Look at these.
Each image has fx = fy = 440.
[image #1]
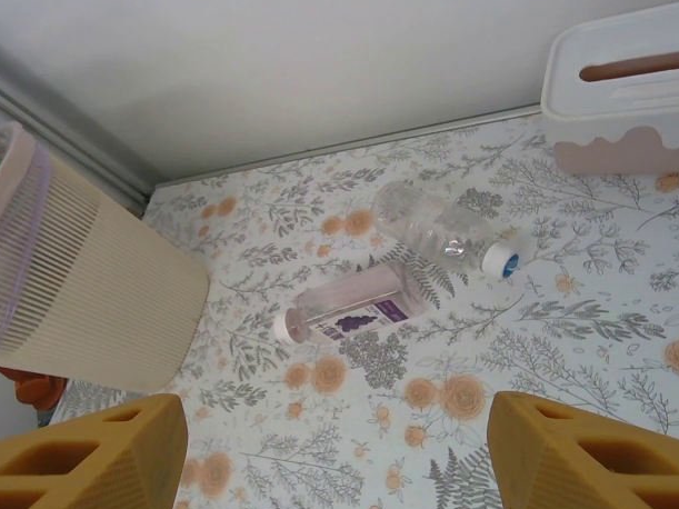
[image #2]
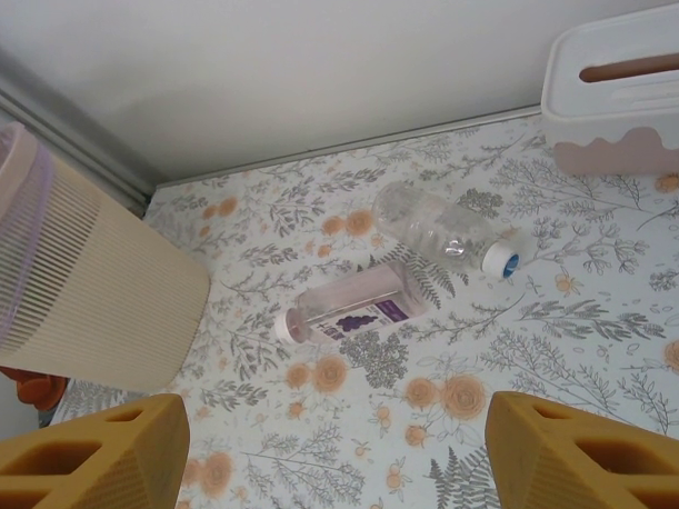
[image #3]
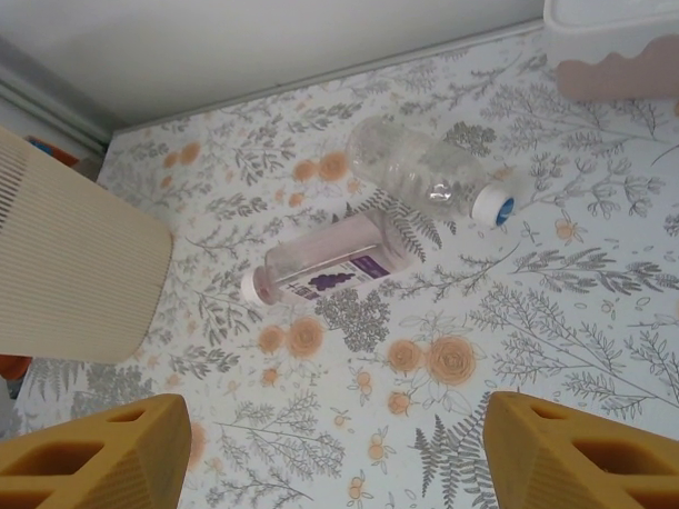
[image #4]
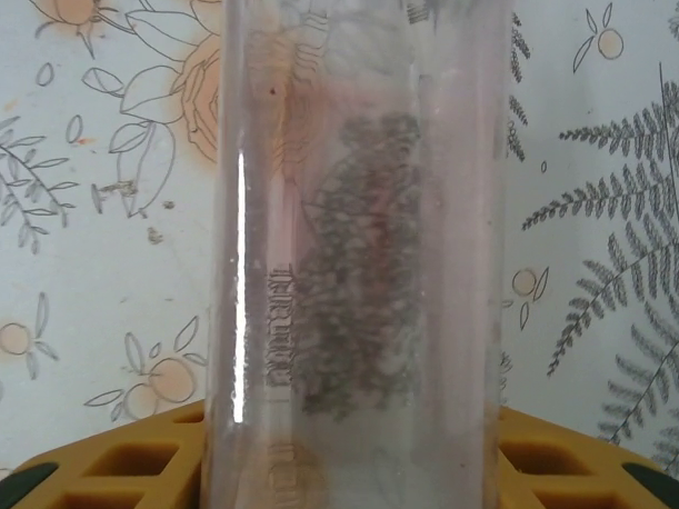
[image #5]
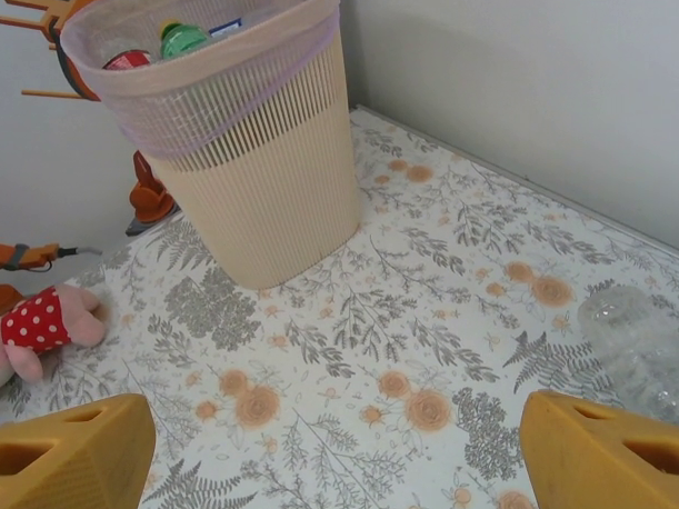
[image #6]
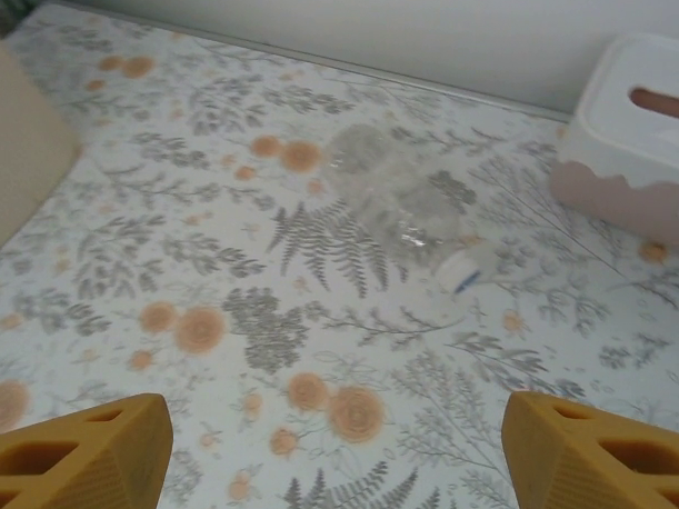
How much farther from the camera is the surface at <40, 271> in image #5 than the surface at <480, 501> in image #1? 329 mm.
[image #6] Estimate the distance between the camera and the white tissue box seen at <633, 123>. About 313 mm.
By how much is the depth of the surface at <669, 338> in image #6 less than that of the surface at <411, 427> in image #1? 83 mm.
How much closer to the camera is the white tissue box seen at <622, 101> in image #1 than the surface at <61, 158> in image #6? 82 mm.
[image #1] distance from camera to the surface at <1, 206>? About 398 mm.
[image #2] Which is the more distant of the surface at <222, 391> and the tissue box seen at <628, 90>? The surface at <222, 391>.
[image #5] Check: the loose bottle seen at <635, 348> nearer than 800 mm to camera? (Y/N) Y.
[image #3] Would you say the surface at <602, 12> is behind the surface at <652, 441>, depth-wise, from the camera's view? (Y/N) Y.
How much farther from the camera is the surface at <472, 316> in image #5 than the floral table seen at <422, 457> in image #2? 86 mm.
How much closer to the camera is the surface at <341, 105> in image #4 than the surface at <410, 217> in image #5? 479 mm.
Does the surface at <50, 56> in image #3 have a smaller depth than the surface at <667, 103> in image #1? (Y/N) N.
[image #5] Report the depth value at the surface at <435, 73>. About 701 mm.
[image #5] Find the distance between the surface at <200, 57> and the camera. About 333 mm.
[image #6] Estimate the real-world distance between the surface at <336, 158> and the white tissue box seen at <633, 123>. About 247 mm.
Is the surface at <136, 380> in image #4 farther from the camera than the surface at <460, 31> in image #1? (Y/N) N.
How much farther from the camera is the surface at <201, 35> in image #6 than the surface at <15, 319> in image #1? 135 mm.
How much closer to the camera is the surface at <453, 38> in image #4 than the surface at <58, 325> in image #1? 335 mm.
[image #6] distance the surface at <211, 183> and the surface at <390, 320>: About 226 mm.
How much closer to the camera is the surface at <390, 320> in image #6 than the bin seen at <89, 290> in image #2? 127 mm.
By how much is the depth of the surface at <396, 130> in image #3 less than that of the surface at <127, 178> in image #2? 481 mm.
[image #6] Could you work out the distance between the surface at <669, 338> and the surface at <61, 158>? About 574 mm.
